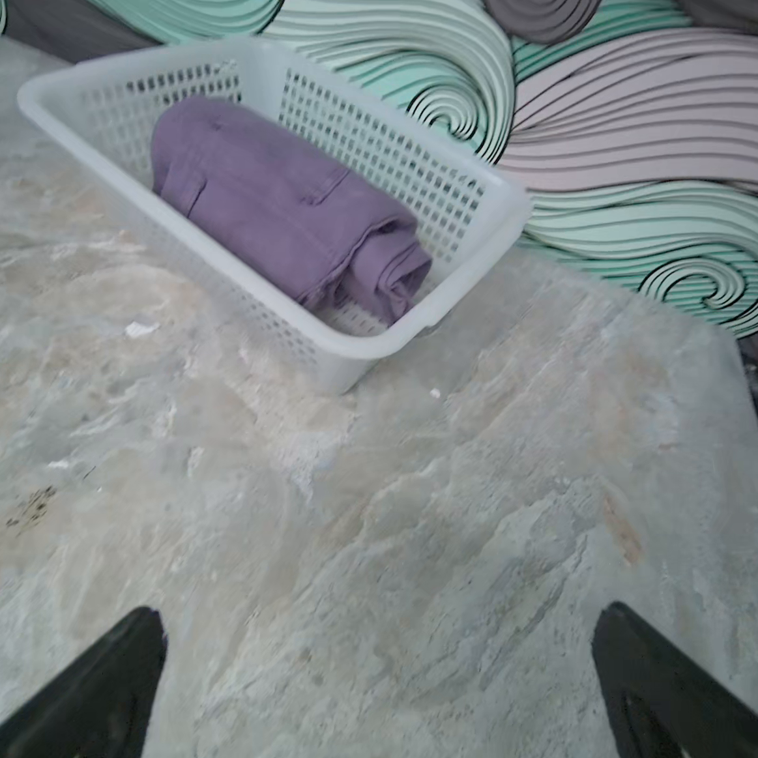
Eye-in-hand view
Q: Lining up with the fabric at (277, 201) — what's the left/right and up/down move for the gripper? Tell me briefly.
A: Correction is 7.0 centimetres left and 5.1 centimetres up.
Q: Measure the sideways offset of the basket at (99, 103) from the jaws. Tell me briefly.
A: About 22.7 centimetres left.
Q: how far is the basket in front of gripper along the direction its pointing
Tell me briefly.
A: Estimated 36.2 centimetres.
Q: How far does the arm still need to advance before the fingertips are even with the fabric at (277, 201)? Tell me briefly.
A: About 30.0 centimetres along the axis.
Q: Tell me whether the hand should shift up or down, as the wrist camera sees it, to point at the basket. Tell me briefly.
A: Up, in the image.
